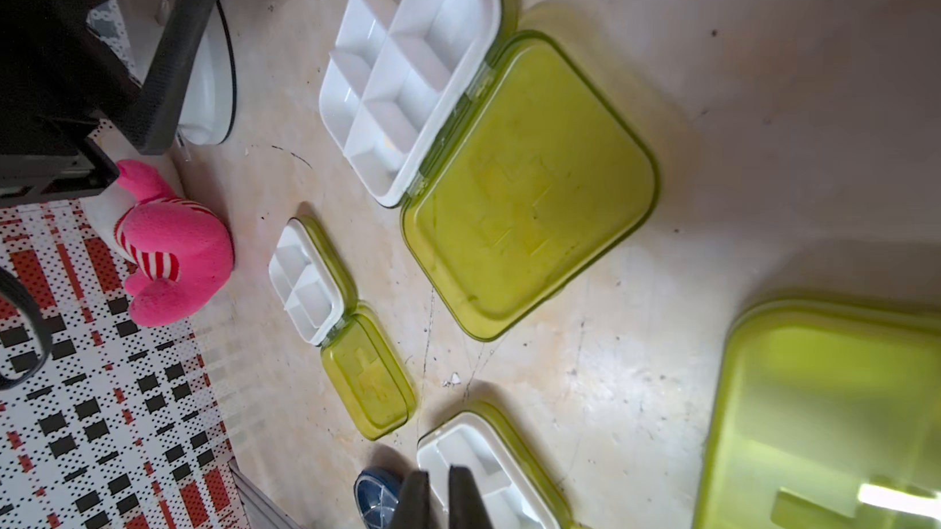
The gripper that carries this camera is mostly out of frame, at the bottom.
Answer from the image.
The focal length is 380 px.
Query: Along the approach direction, how far must the gripper still advance to reach the green lid at [539, 187]?
Options: 1.9 inches | 1.2 inches | 3.1 inches | 4.8 inches
Result: 3.1 inches
Query: Tell me if the tool tip is pointed at the white tray at [417, 35] with no more than 2 inches of miss.
Options: No | Yes
Result: No
Query: Camera distance of the pink plush?
Options: 12.2 inches | 43.7 inches | 23.0 inches | 82.8 inches
Result: 12.2 inches
Query: What's the planar correction from the current tool axis to the green lid at [539, 187]?
Options: left 1.5 inches / down 2.1 inches | right 1.5 inches / down 2.1 inches | left 1.5 inches / up 2.1 inches | right 1.5 inches / up 2.1 inches
Result: right 1.5 inches / up 2.1 inches
Query: Is the pink plush located on the left relative to the gripper in this image?
Options: Yes | No
Result: Yes
Query: What is the remaining forward travel for the fingers to reach the white tray at [417, 35]?
Options: 3.9 inches | 2.3 inches
Result: 3.9 inches
